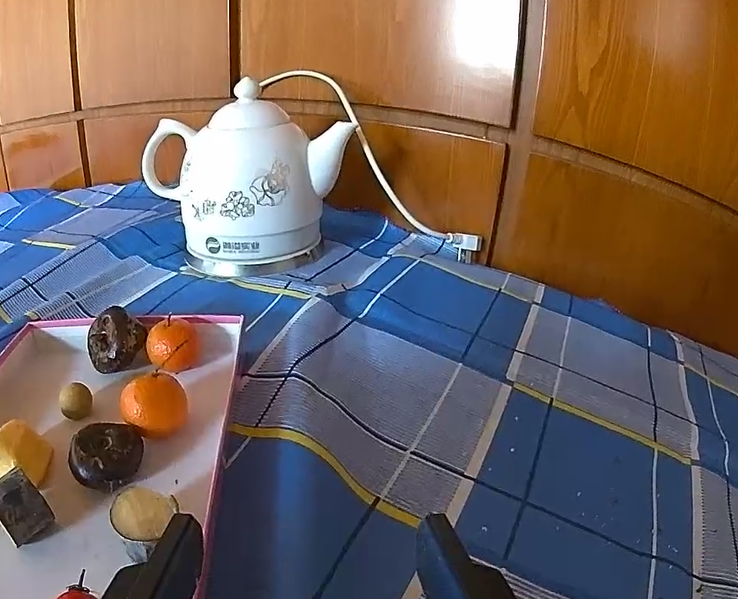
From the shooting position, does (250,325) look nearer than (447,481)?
No

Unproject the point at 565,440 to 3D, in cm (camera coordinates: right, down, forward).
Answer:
(14.2, 9.3, 30.5)

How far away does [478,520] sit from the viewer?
236 millimetres

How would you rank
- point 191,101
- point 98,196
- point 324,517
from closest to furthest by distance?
1. point 324,517
2. point 191,101
3. point 98,196

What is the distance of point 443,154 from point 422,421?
0.357m

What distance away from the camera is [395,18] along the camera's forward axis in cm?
49.2

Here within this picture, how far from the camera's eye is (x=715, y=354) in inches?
17.82

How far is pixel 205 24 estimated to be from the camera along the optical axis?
582mm

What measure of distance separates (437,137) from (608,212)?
21.4cm

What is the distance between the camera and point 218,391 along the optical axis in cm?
30.2

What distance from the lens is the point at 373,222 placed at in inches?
24.08

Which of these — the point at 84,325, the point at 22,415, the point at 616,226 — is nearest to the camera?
the point at 22,415

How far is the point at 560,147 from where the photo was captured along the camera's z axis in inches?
19.26

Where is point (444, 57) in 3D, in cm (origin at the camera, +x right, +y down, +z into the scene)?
(9.3, -28.4, 49.3)

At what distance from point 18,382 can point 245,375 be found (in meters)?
0.182

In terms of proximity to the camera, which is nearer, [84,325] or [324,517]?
[324,517]

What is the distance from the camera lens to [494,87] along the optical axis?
1.598 ft

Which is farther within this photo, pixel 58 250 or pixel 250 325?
pixel 58 250

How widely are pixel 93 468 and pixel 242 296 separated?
239 mm

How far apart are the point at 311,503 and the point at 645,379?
33.5cm

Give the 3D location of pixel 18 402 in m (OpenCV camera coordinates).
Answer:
(-0.253, 0.063, 0.269)

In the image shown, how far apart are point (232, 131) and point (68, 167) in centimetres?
62.8

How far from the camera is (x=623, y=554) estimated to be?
222 millimetres
